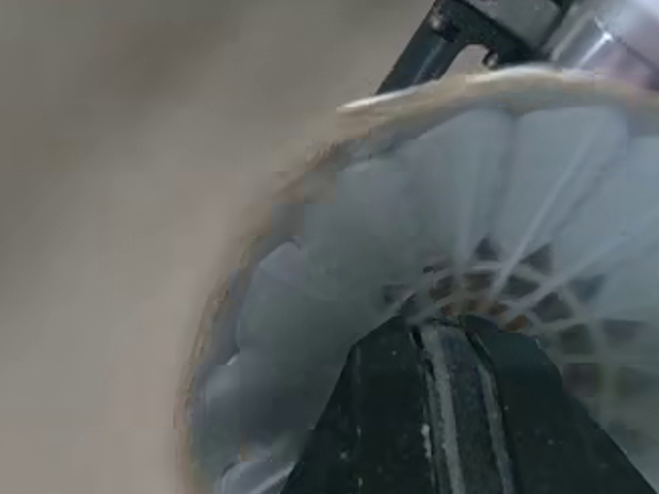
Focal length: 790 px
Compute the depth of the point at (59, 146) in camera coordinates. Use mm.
Approx. 214 millimeters
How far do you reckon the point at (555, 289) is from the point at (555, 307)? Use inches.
Approx. 0.1 inches
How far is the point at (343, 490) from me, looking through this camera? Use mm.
Approx. 64 millimeters
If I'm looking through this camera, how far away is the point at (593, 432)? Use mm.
Approx. 69 millimeters
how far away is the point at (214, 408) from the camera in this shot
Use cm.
Approx. 8.9 centimeters
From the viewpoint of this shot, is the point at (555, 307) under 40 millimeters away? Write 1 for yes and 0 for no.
0
